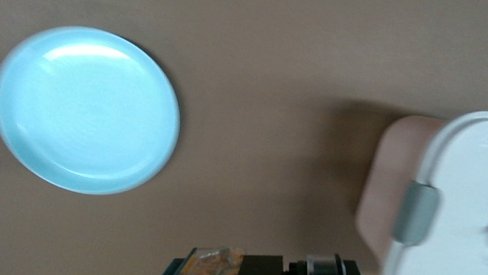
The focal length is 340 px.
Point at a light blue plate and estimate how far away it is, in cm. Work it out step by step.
Position in the image: (89, 107)
Endpoints: (89, 28), (89, 193)
Size in pixels = 193 - 28 = 165 px
Actual size ≈ 18.6 cm
Depth = focal length × actual size / size in pixels = 340 × 18.6 / 165 = 38.3 cm
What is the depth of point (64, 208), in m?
0.42
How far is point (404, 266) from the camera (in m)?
0.36
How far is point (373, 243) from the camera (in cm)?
44.7
